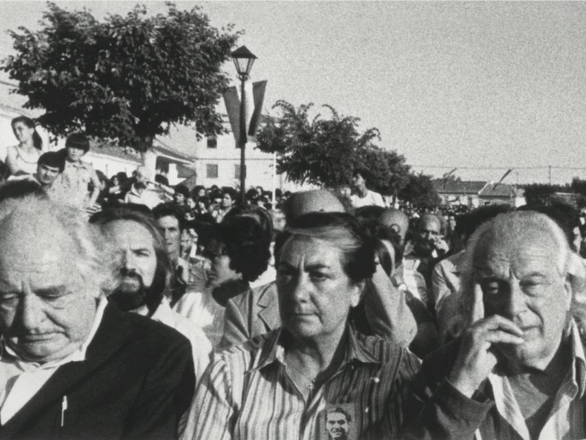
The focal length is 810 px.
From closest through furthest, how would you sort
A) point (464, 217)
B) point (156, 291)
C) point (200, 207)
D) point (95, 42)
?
point (156, 291)
point (464, 217)
point (200, 207)
point (95, 42)

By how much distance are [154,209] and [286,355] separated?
124 inches

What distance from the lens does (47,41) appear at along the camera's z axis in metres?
38.5

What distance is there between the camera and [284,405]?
9.00ft

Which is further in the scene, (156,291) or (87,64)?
(87,64)

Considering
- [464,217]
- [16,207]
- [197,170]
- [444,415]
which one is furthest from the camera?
[197,170]

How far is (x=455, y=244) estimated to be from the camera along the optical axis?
273 inches

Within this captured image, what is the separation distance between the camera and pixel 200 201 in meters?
15.5

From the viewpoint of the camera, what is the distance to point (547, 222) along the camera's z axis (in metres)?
2.84

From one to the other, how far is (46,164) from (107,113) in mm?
31326

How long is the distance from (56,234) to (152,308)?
40.0 inches

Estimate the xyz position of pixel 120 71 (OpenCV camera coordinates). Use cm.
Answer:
(-780, -673, 3684)

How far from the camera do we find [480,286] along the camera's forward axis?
2768 millimetres

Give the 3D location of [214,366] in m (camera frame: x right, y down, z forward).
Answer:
(-0.27, 0.50, 2.81)

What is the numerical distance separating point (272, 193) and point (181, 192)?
14331 mm

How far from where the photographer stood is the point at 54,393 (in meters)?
2.68

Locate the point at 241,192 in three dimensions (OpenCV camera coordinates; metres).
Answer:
(-0.79, -0.43, 12.45)

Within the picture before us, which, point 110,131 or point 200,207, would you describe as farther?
point 110,131

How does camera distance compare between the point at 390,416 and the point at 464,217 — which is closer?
the point at 390,416

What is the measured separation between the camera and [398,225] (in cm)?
695

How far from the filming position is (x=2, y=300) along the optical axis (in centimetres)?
278

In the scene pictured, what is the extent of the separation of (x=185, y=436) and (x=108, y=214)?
1.58 metres

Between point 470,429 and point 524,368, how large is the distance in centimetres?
37
